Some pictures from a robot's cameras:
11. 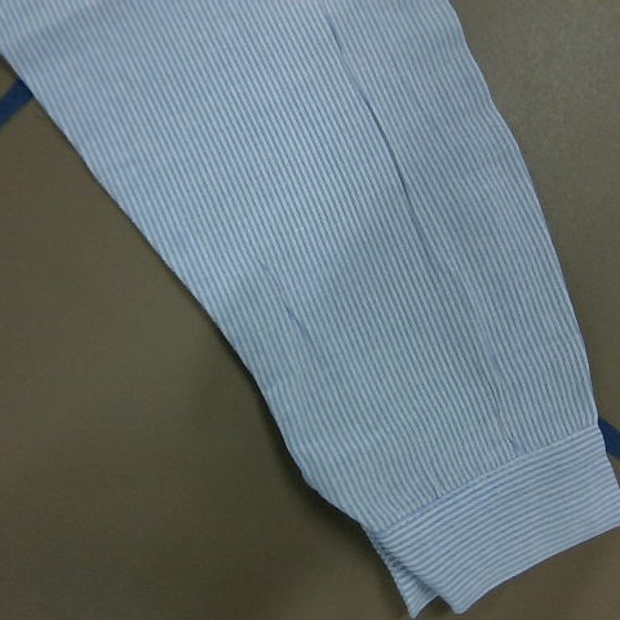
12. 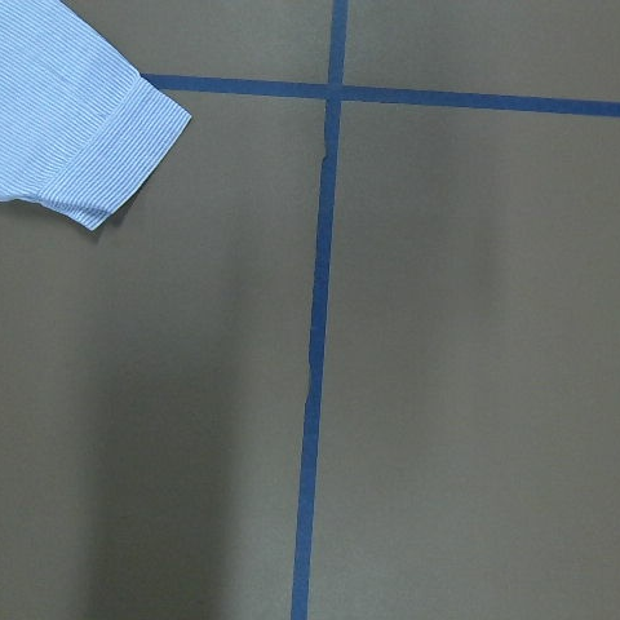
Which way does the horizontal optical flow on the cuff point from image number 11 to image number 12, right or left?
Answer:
Left
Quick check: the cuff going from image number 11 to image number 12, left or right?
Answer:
Left
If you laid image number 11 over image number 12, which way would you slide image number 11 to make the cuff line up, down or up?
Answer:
Up
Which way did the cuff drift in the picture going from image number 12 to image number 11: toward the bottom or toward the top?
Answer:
Toward the bottom
